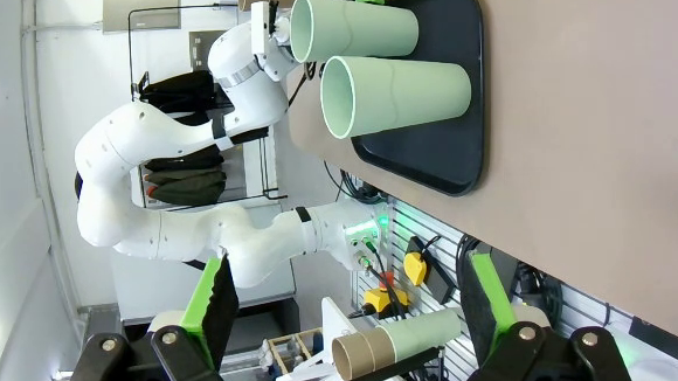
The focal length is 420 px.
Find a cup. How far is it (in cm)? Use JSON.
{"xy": [371, 96], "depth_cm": 41.0}
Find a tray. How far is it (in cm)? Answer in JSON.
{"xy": [435, 154], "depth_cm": 56.0}
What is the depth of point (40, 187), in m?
3.491
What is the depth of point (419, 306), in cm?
89.6
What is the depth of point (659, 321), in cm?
26.4
